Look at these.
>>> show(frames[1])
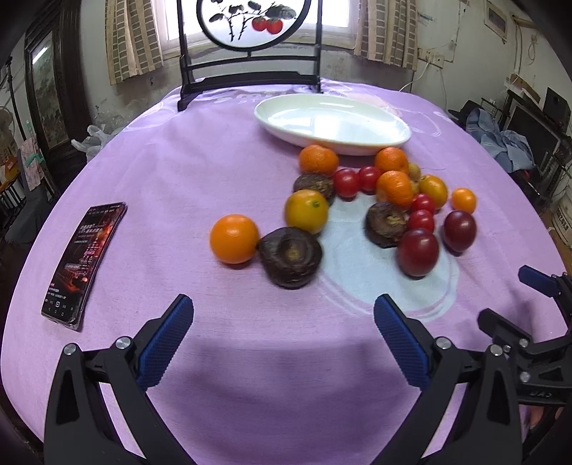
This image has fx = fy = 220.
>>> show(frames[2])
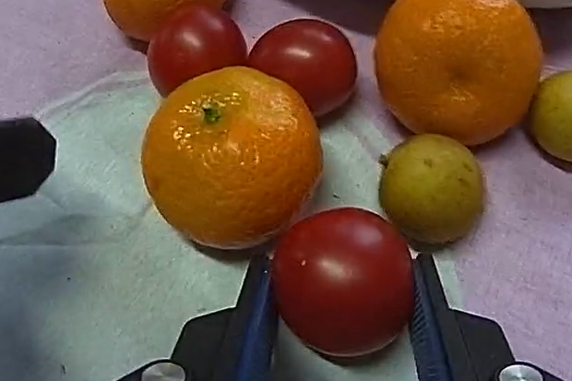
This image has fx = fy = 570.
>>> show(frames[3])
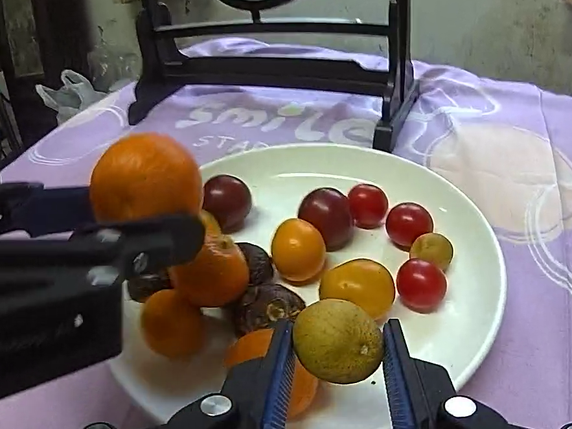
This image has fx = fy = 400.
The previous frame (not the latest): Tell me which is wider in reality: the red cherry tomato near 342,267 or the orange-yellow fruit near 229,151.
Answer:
orange-yellow fruit
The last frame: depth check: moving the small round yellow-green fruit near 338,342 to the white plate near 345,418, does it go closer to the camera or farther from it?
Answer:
farther
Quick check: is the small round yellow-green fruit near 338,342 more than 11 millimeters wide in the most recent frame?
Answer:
Yes
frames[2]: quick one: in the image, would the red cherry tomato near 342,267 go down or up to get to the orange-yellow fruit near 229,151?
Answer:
up
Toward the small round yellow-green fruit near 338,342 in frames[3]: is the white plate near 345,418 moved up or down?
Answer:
up
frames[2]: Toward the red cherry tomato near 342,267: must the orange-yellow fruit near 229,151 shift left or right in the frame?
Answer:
right
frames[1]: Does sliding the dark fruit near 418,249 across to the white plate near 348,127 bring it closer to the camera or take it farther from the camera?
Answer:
farther
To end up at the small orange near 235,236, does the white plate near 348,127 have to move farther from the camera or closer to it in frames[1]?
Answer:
closer
